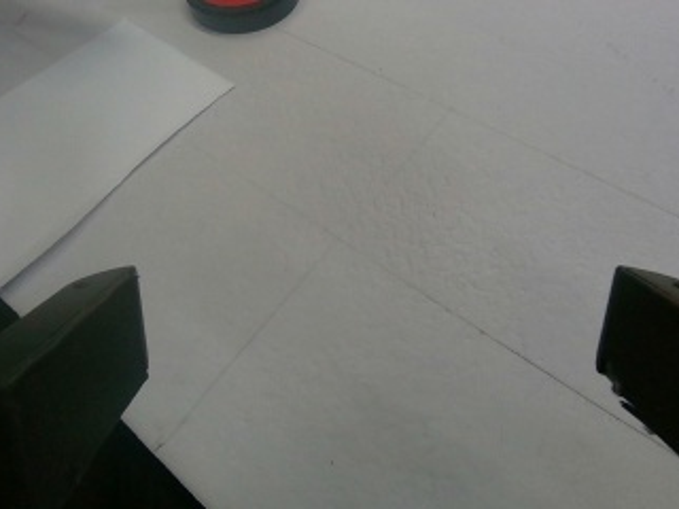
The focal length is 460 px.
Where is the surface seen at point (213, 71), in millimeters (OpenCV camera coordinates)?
(-70, -101, 252)

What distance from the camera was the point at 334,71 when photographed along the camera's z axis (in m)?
0.25

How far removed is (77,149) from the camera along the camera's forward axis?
22.9 cm

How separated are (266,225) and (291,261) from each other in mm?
22

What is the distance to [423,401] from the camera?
0.17m

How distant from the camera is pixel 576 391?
0.536 ft

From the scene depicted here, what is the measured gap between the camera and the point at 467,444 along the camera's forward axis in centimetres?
15.7

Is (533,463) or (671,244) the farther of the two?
(671,244)

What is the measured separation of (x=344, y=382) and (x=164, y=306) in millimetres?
80

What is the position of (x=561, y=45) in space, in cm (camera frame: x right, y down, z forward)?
(11.8, -11.1, 24.7)

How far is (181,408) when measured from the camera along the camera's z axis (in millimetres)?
168

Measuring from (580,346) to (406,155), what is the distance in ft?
0.36

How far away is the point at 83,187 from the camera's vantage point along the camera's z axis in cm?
21.7

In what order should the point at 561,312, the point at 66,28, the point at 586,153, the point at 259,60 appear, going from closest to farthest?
1. the point at 561,312
2. the point at 586,153
3. the point at 259,60
4. the point at 66,28

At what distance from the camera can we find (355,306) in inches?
7.22

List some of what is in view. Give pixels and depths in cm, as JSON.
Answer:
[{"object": "paper", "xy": [54, 149], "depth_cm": 23.0}]

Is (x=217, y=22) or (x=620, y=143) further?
(x=217, y=22)

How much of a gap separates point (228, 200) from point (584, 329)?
0.513 ft
